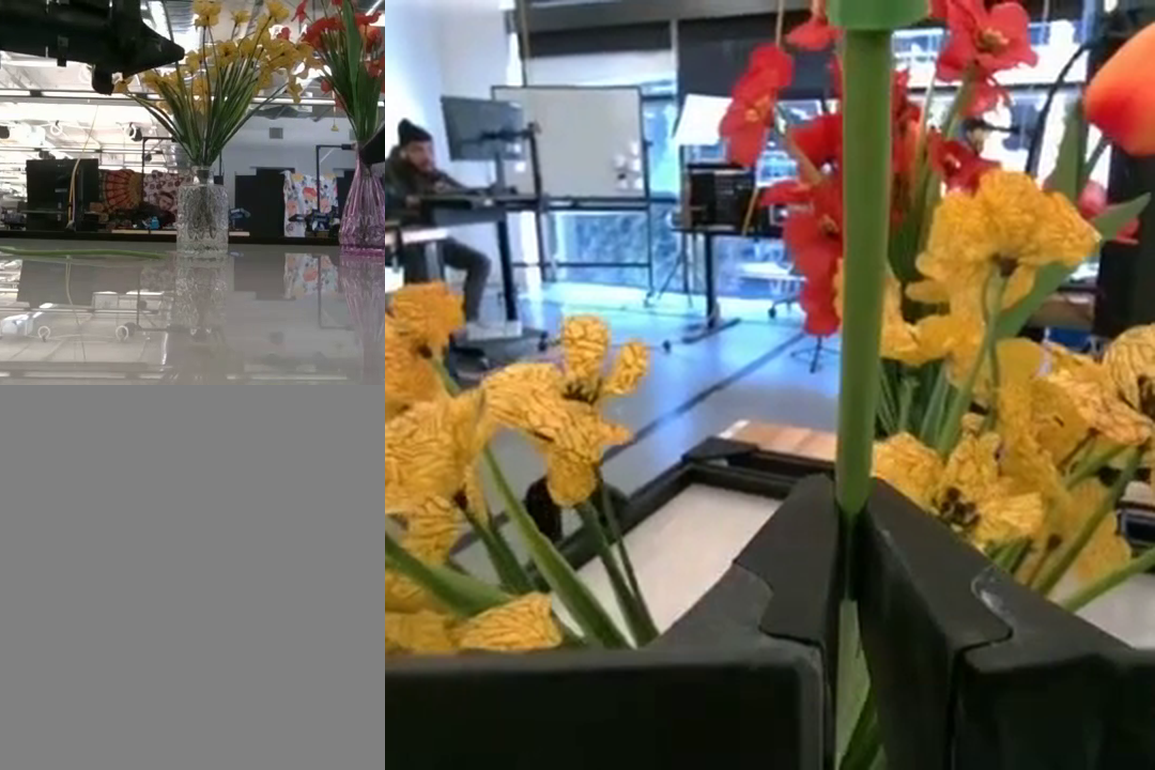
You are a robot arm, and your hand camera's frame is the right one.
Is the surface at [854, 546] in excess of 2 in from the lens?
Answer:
Yep.
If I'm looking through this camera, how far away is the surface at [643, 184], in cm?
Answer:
417.5 cm.
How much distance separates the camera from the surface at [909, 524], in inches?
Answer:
3.4 in.
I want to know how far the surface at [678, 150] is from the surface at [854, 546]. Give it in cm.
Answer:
430.4 cm.
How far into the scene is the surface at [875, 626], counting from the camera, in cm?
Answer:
8.6 cm.
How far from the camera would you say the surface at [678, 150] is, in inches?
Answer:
162.3 in.
